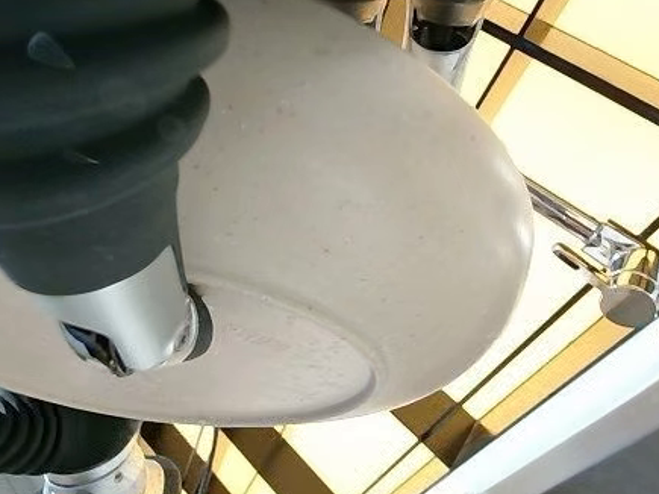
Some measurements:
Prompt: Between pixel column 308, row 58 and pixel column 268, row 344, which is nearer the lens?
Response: Pixel column 308, row 58

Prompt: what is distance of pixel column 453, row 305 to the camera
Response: 12.1 cm

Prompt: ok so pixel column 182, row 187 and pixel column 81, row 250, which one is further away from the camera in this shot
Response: Pixel column 182, row 187

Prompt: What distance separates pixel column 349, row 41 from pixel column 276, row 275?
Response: 4.9 cm

